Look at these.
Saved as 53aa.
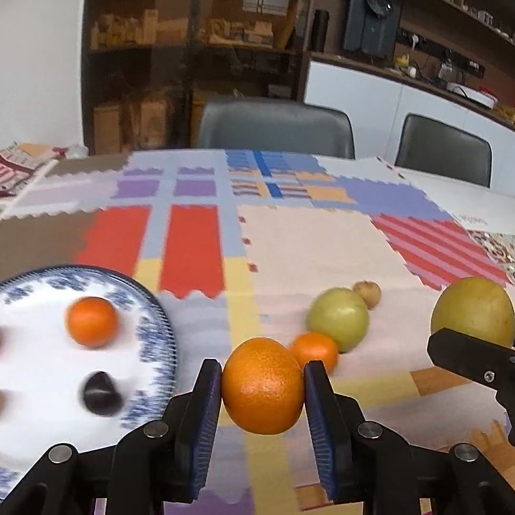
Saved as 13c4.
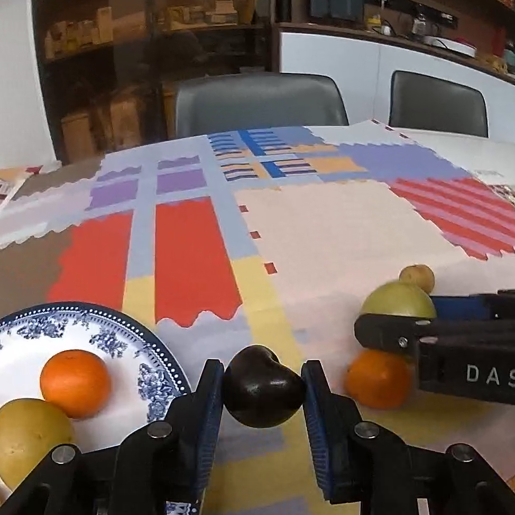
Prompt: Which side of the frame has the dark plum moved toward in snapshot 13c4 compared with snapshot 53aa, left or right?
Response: right

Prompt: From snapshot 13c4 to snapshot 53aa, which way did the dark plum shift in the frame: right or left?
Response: left

